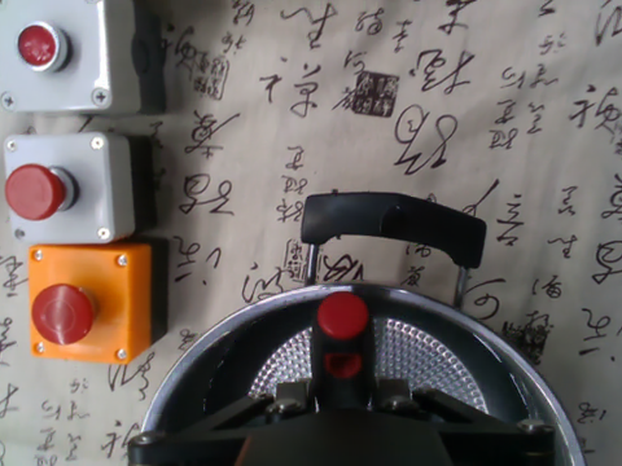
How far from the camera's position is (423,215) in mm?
319

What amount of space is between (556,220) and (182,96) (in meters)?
0.288

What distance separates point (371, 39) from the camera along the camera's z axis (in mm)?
413

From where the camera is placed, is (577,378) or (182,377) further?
(577,378)

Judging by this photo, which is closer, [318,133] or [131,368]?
[318,133]

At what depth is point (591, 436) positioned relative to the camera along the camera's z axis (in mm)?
428

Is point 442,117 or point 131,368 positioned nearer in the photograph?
point 442,117

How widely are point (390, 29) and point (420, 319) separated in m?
0.208

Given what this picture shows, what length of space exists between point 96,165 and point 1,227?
5.45 inches

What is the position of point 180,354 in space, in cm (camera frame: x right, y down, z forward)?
(-10.2, 9.5, 47.0)

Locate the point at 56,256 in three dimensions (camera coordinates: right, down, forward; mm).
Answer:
(-170, 16, 407)

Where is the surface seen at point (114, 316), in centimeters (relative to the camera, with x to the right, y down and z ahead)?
(-13.2, 5.6, 40.7)

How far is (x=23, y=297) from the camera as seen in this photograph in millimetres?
488

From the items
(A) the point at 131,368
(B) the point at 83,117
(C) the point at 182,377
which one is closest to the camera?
(C) the point at 182,377

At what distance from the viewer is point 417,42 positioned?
0.409m

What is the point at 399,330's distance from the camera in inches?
16.97

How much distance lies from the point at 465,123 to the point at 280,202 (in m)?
0.147

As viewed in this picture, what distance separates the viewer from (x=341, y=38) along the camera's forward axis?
16.28 inches

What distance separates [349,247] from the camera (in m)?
0.439

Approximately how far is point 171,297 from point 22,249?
12.5cm

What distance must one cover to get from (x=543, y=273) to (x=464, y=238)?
0.131 meters

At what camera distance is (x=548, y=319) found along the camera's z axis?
1.378ft

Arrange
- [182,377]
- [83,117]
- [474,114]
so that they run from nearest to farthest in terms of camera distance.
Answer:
[182,377] < [474,114] < [83,117]
